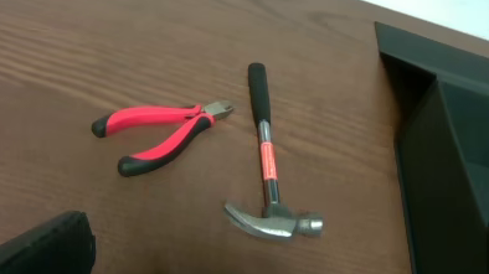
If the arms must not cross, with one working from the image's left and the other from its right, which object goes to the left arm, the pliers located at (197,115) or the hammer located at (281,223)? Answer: the pliers
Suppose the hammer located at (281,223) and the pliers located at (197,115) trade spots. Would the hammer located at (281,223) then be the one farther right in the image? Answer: no
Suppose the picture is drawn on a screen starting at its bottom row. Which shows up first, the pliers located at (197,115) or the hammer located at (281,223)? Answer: the hammer
